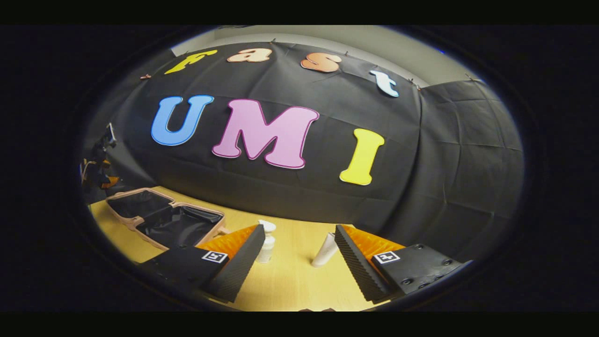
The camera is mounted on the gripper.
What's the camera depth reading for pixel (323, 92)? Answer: 56.9 centimetres.
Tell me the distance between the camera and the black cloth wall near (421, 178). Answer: 61.6 centimetres.
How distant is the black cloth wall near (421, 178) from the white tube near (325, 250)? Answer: 68.5 centimetres.
